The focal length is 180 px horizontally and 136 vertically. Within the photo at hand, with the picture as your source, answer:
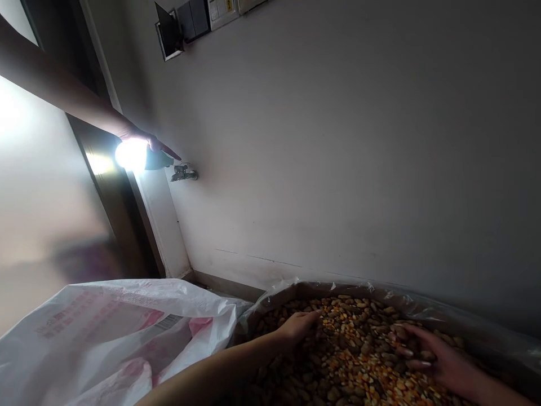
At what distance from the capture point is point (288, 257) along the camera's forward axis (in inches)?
24.05

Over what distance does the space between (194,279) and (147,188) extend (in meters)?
0.651

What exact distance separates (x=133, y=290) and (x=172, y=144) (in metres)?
0.602

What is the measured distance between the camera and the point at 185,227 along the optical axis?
2.464 ft

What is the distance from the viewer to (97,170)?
509 millimetres

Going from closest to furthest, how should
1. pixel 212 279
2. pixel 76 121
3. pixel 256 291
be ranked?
pixel 76 121 → pixel 256 291 → pixel 212 279

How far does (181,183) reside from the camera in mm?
662

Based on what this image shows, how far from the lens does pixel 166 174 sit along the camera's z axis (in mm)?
670

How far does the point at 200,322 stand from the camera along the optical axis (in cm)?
42.2

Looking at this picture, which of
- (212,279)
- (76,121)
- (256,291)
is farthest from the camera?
(212,279)

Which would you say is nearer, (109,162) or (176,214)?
(109,162)

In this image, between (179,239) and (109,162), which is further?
(179,239)

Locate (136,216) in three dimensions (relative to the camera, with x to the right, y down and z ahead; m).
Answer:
(-0.513, 0.071, 0.616)

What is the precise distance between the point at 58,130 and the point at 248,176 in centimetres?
58.3

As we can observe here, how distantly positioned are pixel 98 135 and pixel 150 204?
1.094ft

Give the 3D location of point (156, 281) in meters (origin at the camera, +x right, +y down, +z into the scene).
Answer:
(-0.290, 0.267, 0.417)

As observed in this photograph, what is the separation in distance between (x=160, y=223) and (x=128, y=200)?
0.173 meters

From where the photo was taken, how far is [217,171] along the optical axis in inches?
23.87

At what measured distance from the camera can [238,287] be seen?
30.01 inches

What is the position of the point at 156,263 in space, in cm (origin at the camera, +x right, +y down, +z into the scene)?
(-48.9, 34.4, 70.1)

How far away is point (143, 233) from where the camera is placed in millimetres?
642

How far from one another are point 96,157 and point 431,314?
1052 mm
